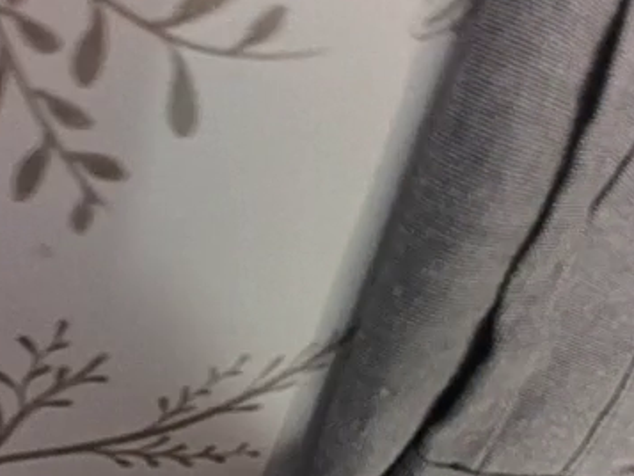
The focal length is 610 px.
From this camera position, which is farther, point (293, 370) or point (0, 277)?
point (293, 370)

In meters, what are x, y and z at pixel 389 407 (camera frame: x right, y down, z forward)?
(0.010, 0.022, 0.078)

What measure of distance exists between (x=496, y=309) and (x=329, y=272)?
0.083ft

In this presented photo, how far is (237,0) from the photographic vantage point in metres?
0.049

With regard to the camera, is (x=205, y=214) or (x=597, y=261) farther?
(x=597, y=261)

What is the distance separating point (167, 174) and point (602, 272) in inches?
2.51

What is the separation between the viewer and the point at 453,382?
8.1cm

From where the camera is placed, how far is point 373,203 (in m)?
0.065

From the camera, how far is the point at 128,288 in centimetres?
5.8

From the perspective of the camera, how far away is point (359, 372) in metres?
0.075

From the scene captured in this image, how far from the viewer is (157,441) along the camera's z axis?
0.070 metres

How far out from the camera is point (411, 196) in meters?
0.066

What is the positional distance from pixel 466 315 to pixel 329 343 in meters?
0.018

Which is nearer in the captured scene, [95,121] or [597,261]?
[95,121]

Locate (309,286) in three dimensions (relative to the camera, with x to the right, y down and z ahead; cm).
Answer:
(-0.1, 0.5, 6.7)

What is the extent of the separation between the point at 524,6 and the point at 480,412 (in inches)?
2.33

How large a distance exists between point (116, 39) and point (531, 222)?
0.052m

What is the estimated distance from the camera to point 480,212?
0.067 meters

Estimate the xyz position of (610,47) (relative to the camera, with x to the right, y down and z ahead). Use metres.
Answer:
(0.034, -0.022, 0.063)

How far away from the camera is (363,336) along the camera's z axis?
73 millimetres
